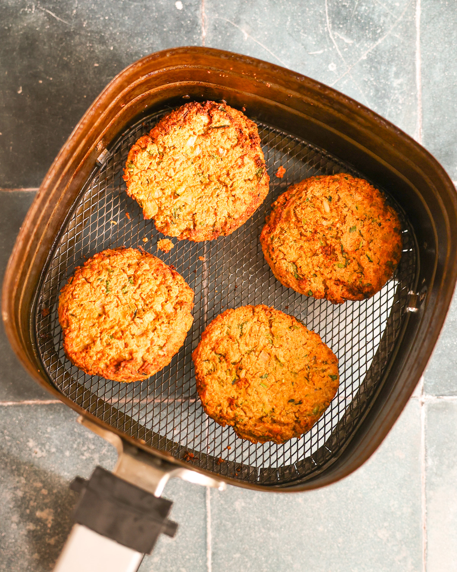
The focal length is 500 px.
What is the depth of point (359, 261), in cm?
26.3
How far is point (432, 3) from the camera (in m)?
0.297
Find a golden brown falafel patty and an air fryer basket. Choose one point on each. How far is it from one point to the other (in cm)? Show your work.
Golden brown falafel patty: at (264, 374), depth ~ 26.0 cm
Air fryer basket: at (221, 291), depth ~ 28.9 cm
Offset in the image plane ~ 4.8 cm
Depth offset = 28.9 - 26.0 = 2.9 cm
Total distance = sqrt(offset in the image plane**2 + depth offset**2) = sqrt(4.8**2 + 2.9**2) = 5.6 cm
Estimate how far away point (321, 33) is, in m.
0.294
